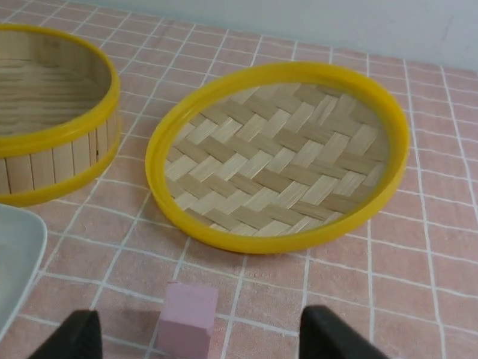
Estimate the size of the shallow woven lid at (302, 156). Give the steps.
True size ~ 19.2 cm
Edge pixels: (164, 172), (388, 147)
Size in the image = sqrt((388 - 164)**2 + (172 - 147)**2) = 225 px
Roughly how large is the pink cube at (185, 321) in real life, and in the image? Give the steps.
True size ~ 4.8 cm
Edge pixels: (180, 357), (192, 284)
Size in the image = sqrt((192 - 180)**2 + (357 - 284)**2) = 74 px
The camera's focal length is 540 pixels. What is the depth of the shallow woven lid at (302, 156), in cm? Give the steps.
Distance = focal length * true size / size in the image = 540 * 19.2 / 225 = 46.1 cm
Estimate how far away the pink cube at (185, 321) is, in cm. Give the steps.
Distance = focal length * true size / size in the image = 540 * 4.8 / 74 = 35.0 cm
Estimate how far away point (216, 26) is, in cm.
77.6
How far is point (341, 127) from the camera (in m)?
0.488
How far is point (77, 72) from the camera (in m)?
0.576
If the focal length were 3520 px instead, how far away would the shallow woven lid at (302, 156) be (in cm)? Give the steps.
Distance = focal length * true size / size in the image = 3520 * 19.2 / 225 = 300.4 cm
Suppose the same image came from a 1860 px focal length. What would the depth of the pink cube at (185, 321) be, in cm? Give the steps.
Distance = focal length * true size / size in the image = 1860 * 4.8 / 74 = 120.6 cm
